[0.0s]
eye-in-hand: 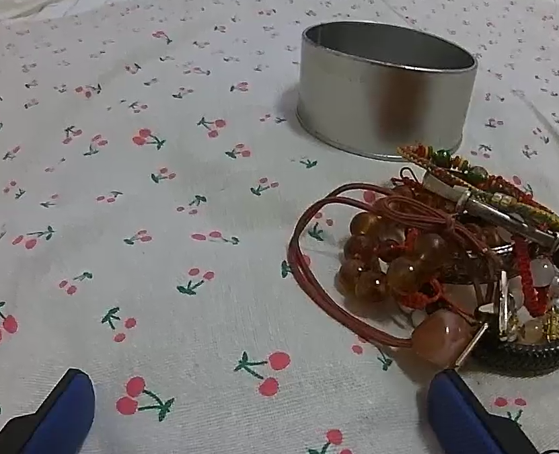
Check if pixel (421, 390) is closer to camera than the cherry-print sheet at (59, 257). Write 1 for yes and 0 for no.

1

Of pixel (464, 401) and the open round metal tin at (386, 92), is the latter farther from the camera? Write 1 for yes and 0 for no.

1

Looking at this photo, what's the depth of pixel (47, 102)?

About 254 mm

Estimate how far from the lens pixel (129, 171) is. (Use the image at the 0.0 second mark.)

About 199 mm

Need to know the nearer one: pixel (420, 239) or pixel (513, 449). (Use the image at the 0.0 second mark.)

Pixel (513, 449)

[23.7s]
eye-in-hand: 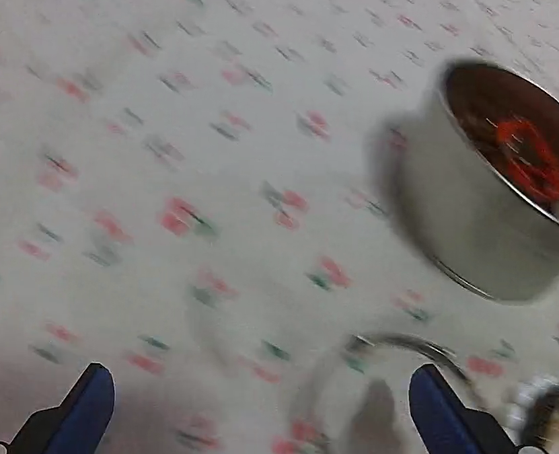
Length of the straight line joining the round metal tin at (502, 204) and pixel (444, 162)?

About 25 mm

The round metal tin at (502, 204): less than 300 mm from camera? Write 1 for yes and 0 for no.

1

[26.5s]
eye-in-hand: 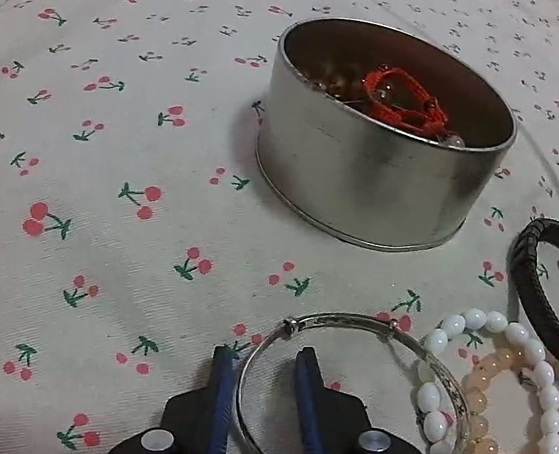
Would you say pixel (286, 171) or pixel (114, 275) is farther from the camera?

Pixel (286, 171)

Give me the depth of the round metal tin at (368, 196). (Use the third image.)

About 133 mm

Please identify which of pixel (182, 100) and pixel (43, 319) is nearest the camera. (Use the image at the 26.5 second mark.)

Pixel (43, 319)

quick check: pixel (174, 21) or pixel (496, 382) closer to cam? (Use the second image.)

Pixel (496, 382)

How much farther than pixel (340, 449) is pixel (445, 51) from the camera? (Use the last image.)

About 98 mm

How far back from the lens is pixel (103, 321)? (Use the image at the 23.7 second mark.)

About 121 mm

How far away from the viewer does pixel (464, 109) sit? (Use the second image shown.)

About 167 mm

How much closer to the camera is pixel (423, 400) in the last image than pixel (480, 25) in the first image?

283 mm

